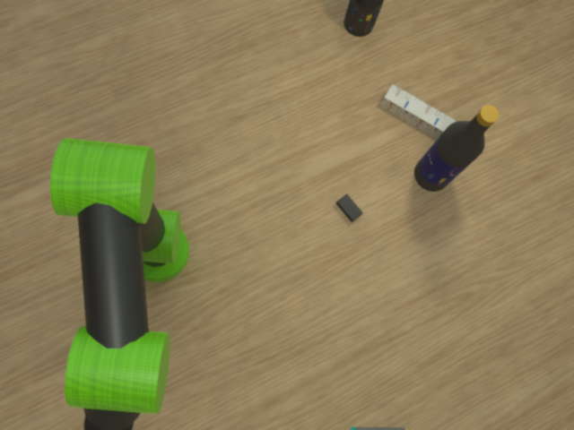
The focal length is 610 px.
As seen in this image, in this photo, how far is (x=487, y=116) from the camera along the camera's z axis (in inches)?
38.42

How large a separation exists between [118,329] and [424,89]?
89.7 cm

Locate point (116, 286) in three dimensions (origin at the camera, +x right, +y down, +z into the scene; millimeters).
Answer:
(-188, 78, 673)

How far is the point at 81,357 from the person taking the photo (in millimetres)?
658

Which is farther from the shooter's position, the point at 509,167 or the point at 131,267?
the point at 509,167

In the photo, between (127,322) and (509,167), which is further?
(509,167)

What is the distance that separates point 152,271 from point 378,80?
0.622m

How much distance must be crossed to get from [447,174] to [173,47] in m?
0.625

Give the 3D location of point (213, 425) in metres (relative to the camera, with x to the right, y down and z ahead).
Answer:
(-0.134, 0.380, 1.108)

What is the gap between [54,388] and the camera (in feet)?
3.618

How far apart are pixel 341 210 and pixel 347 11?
0.427 metres

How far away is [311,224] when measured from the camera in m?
1.219

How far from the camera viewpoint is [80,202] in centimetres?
67.7

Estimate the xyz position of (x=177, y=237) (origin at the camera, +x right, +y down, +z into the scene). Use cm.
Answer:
(-18.7, 3.9, 104.4)

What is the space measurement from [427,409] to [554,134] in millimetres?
643

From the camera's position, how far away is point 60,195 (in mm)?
671

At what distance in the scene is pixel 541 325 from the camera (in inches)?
47.36

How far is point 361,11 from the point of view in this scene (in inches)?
49.09

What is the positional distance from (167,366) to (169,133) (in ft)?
2.050

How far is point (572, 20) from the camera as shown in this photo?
139.1 cm
